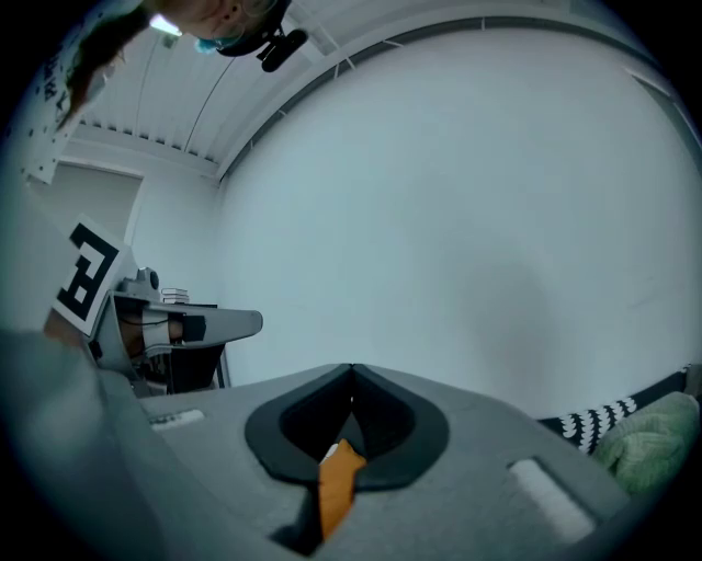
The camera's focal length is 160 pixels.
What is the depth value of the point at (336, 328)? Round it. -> 0.60 m
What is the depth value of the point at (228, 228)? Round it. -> 1.35 m
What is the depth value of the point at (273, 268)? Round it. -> 0.84 m
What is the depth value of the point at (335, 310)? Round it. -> 0.60 m
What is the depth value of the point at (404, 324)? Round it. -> 0.47 m
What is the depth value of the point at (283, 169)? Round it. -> 0.89 m
